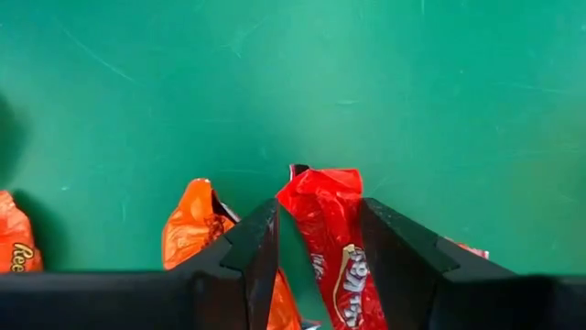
[request] What is the full left/right, up/down, forward/back move of the jaws toward the orange packet at (x=189, y=234)? (in inches)
[reply] 1.9 inches left, then 0.2 inches down, then 0.2 inches back
[request] Give the straight-line distance between the red packet at (x=320, y=197) and the tool tip. (in inches)
[reply] 0.3 inches
